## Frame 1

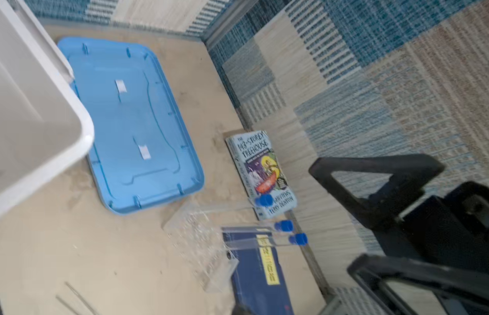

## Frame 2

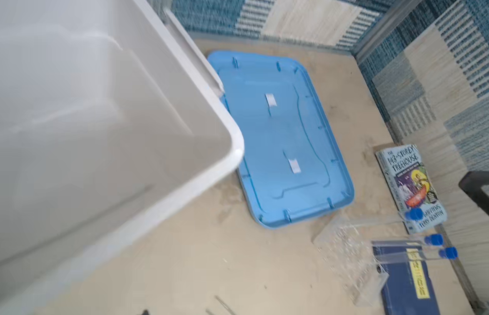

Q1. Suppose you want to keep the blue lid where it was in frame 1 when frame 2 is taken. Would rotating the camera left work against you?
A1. yes

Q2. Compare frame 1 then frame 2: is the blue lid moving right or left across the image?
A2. right

